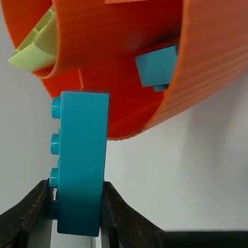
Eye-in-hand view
Q: How long is the cyan studded plastic brick at pixel (81, 157) physically? Report lengths in centimetres. Leave out the unit.
A: 6.5
Q: Tell me the width of the cyan studded plastic brick at pixel (81, 157) in the real world. Report lengths in centimetres. Leave out the unit.
A: 2.1
Q: The cyan studded plastic brick at pixel (81, 157) — depth? Report lengths in centimetres. Leave out the unit.
A: 12.6
Q: From the camera, how far is the round bright-orange ribbed plastic dish at pixel (225, 40)? Report lengths in centimetres. Leave out the unit.
A: 11.4
